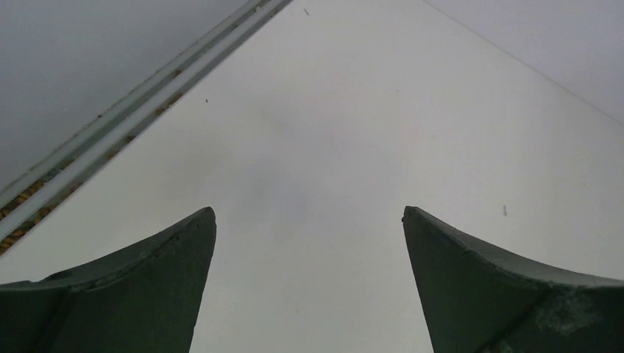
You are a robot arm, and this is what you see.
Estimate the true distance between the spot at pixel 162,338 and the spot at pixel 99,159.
They're about 226 mm apart.

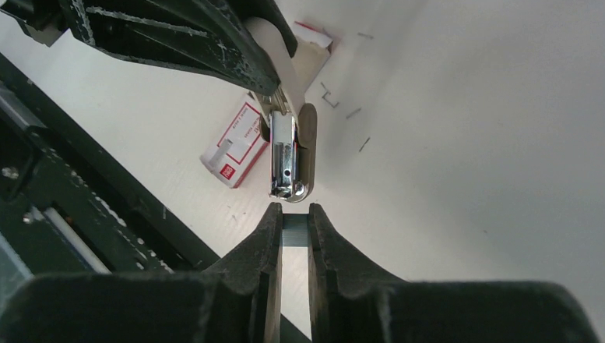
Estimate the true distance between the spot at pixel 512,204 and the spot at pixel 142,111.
They're about 315 mm apart.

